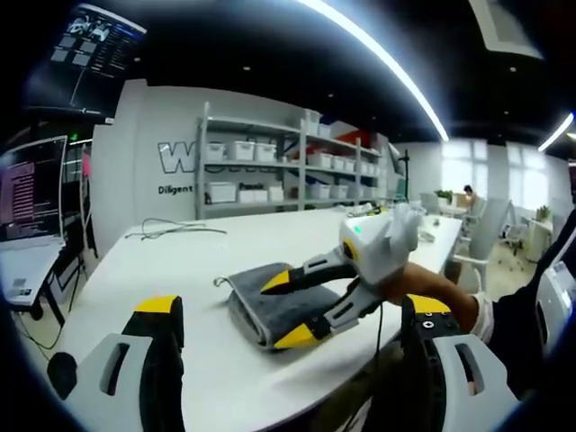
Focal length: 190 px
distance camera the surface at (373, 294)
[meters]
0.185 meters

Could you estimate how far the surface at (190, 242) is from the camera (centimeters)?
71.0 centimeters

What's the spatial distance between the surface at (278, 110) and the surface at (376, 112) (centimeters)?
222.7 centimeters

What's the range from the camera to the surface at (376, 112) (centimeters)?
355.0 centimeters

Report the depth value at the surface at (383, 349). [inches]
8.7 inches

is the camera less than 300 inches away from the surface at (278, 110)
yes

